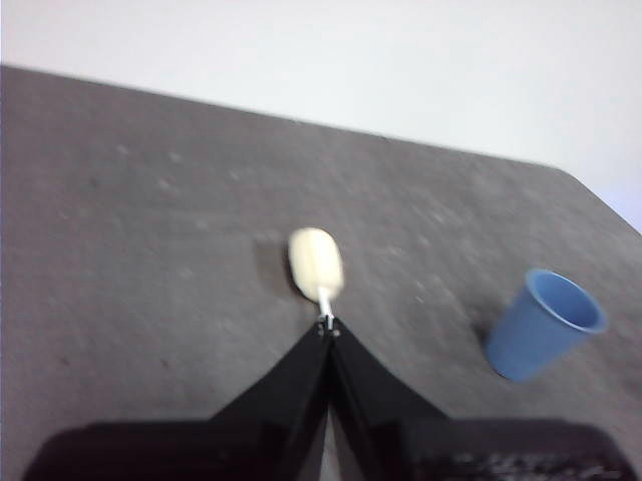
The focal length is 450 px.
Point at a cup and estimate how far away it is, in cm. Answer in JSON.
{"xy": [544, 323], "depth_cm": 43.5}
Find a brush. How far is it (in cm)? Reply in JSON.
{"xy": [316, 263], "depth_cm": 44.2}
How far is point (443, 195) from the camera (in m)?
0.801
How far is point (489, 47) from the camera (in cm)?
85.1
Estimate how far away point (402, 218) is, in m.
0.690
